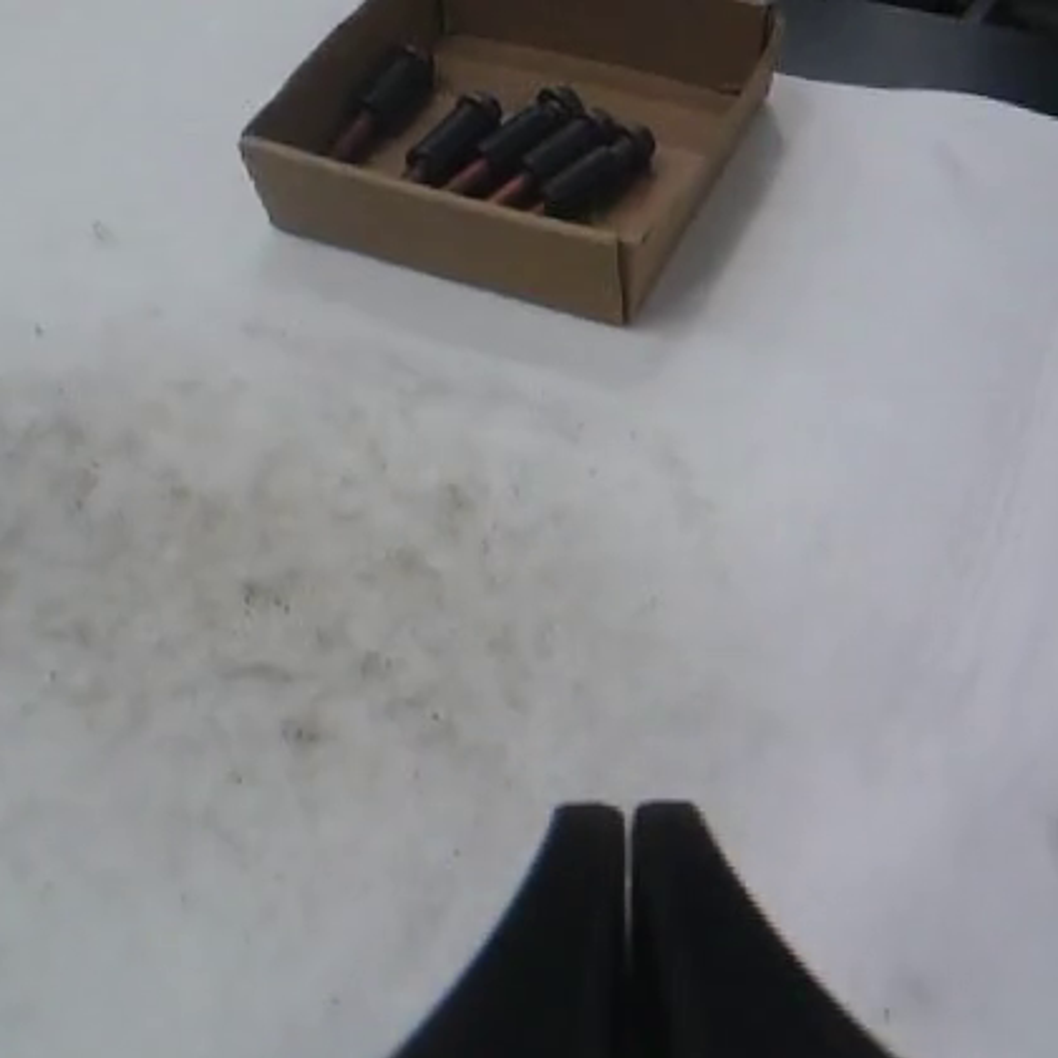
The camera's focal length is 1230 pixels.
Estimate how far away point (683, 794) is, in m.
0.34
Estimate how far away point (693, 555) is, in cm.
38.2
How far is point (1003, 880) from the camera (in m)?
0.32
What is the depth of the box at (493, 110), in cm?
48.2
